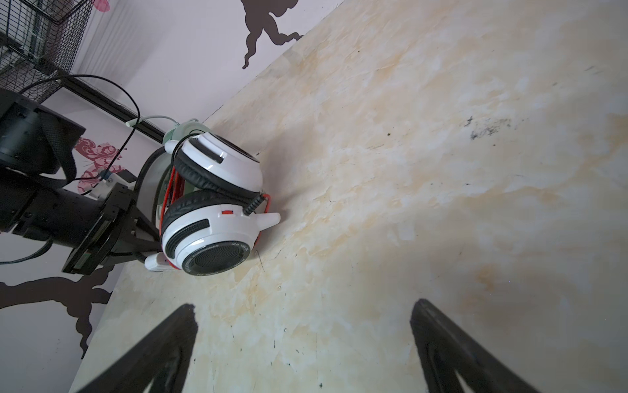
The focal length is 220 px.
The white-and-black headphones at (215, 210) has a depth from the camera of 0.207 m.
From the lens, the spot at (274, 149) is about 0.371 m away.
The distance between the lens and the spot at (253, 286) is 0.274 m.
